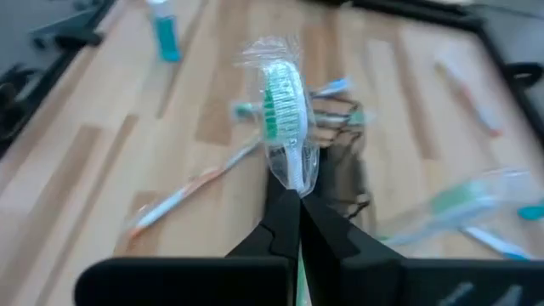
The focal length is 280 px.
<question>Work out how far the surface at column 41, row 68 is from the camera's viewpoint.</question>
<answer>35.1 centimetres</answer>
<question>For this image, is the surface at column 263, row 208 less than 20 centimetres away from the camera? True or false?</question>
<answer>False</answer>
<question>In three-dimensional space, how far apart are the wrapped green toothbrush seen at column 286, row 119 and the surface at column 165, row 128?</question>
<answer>25.8 centimetres</answer>
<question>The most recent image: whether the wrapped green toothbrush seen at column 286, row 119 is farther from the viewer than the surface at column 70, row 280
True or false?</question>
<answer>False</answer>
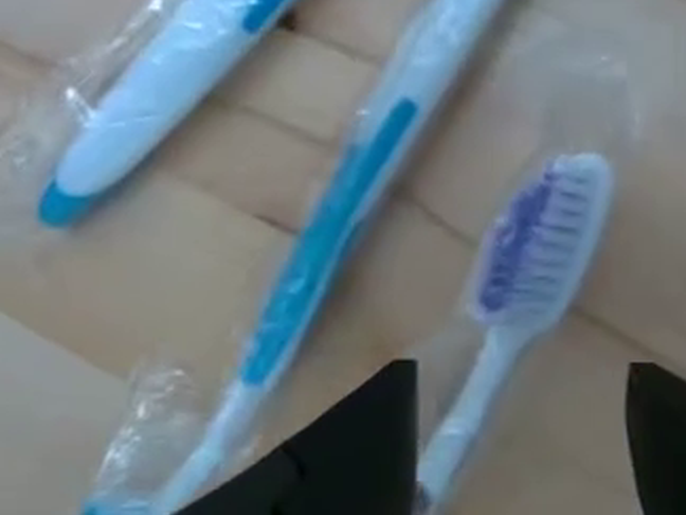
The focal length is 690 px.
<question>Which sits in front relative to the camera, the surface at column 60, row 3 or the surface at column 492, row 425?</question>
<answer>The surface at column 492, row 425</answer>
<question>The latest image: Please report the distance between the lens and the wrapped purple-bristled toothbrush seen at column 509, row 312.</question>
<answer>11.7 centimetres</answer>
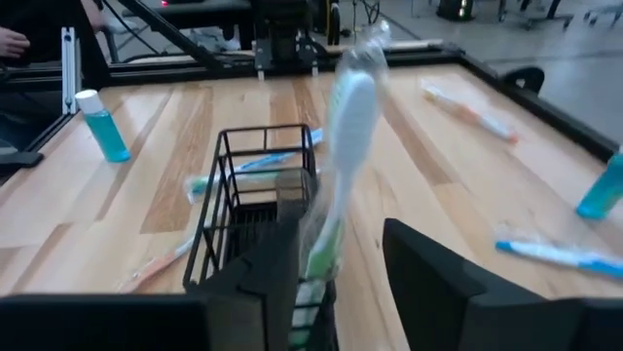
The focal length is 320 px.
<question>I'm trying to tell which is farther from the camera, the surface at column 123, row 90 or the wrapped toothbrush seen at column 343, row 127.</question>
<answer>The surface at column 123, row 90</answer>
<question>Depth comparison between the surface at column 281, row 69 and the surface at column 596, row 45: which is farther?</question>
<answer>The surface at column 596, row 45</answer>
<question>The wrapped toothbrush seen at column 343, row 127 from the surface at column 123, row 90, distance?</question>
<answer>63.5 centimetres</answer>
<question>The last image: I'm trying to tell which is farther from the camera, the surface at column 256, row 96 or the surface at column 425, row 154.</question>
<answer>The surface at column 256, row 96</answer>
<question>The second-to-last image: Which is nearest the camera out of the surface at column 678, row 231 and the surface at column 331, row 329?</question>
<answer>The surface at column 678, row 231</answer>
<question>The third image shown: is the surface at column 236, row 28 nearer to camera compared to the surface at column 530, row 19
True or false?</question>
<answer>True</answer>
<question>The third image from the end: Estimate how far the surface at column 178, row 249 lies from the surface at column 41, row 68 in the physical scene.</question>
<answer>30.0 centimetres</answer>
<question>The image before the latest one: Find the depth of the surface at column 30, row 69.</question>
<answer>15.4 centimetres</answer>
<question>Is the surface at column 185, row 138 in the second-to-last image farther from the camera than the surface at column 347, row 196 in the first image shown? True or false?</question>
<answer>False</answer>
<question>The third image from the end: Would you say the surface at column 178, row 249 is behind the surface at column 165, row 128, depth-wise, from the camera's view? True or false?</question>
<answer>False</answer>
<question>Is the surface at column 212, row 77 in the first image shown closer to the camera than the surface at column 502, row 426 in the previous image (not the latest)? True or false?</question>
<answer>False</answer>
